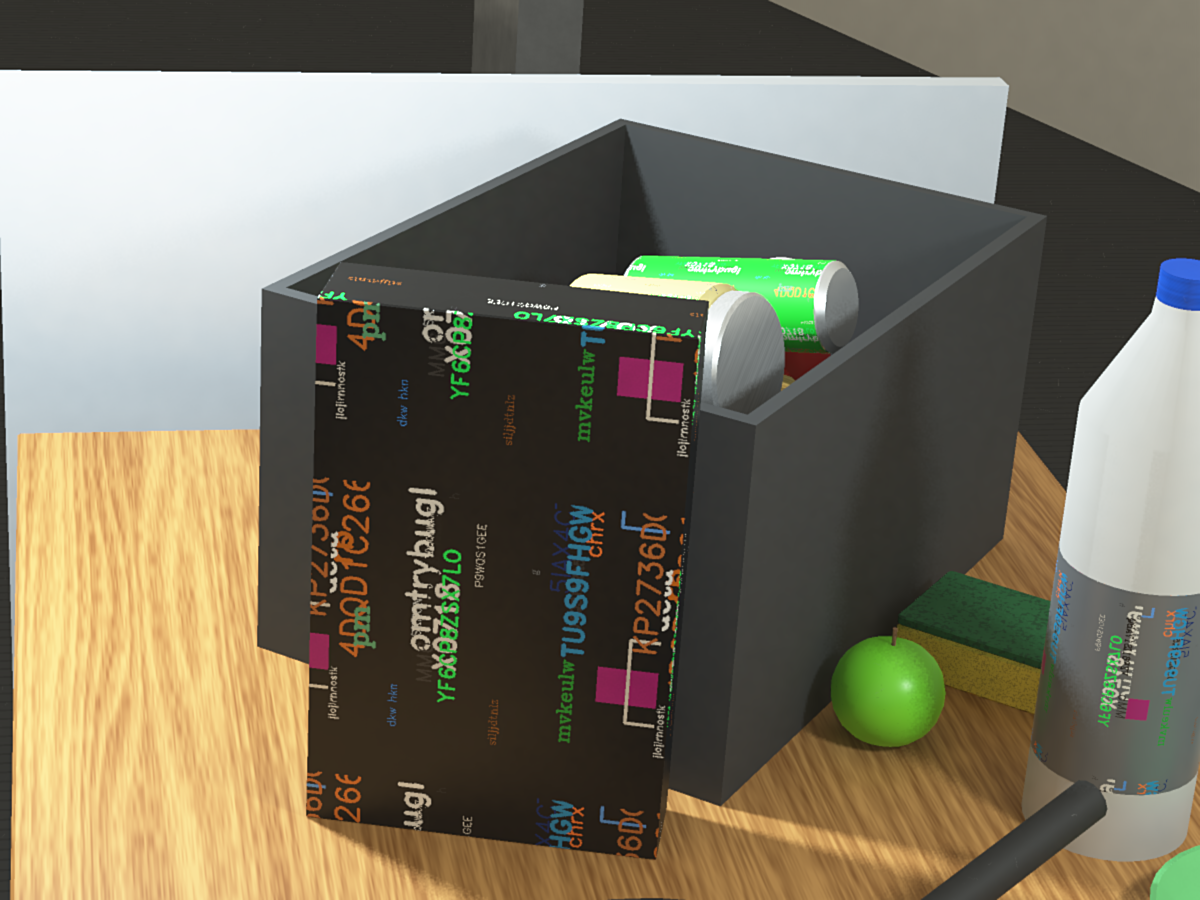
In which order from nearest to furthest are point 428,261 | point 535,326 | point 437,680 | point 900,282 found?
point 535,326 → point 437,680 → point 428,261 → point 900,282

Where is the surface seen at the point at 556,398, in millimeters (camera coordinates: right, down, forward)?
(-21, -24, 1299)

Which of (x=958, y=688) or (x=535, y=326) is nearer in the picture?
(x=535, y=326)

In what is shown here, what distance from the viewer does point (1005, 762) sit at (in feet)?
4.945

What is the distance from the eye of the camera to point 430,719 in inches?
54.27

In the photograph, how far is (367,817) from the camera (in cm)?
140.6

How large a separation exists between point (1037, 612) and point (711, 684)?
10.39 inches

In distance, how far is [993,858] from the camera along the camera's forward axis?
4.270 ft

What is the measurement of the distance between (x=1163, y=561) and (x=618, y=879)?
1.030 ft

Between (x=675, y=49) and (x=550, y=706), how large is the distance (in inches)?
158.59

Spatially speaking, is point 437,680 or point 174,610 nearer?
point 437,680

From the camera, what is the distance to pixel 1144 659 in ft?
4.505

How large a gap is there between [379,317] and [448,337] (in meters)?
0.034

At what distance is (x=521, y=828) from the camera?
4.584 feet

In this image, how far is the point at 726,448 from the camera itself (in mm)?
1370

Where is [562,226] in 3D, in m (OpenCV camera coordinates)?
(-0.024, -0.143, 1.754)

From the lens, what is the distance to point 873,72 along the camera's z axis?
5.229m
